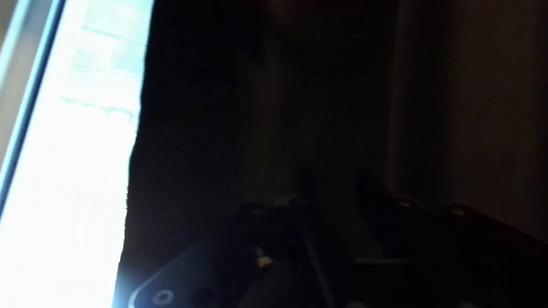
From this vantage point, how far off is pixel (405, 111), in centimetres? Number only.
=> 28.4
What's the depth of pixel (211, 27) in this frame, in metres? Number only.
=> 0.216
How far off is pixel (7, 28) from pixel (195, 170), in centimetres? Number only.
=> 18.2
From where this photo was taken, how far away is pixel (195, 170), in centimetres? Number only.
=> 19.3
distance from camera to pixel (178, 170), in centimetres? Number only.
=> 18.3
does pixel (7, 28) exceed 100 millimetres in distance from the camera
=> Yep.
